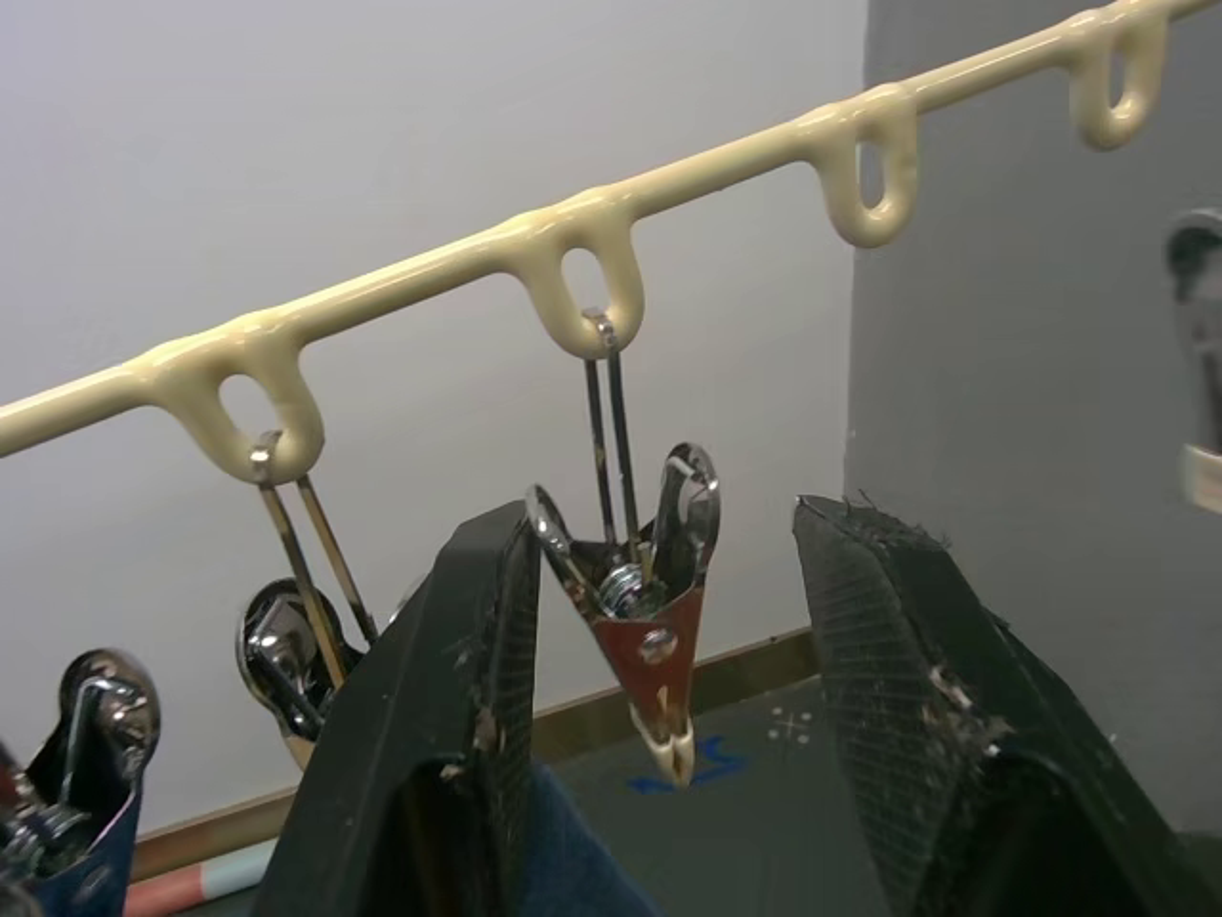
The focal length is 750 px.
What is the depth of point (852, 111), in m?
0.123
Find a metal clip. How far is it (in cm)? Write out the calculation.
Pixel: (638, 591)
Edges: (566, 591), (719, 509)
Size in pixels = sqrt((719 - 566)**2 + (591 - 509)**2) = 174 px
Real size ~ 2.6 cm
Depth = focal length * real size / size in pixels = 750 * 2.6 / 174 = 11.2 cm
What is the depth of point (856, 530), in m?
0.086
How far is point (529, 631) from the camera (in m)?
0.091
